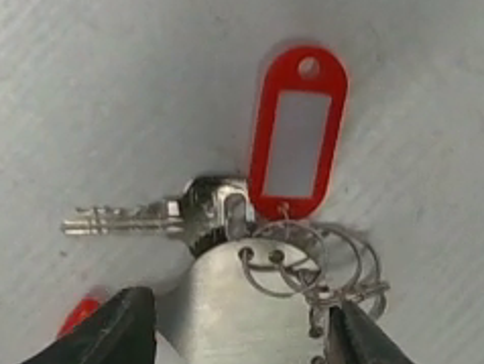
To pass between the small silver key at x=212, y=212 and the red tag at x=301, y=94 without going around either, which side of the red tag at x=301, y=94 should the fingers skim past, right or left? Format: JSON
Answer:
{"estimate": "left"}
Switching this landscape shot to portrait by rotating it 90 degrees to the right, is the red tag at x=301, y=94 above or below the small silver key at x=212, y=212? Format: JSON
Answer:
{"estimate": "below"}
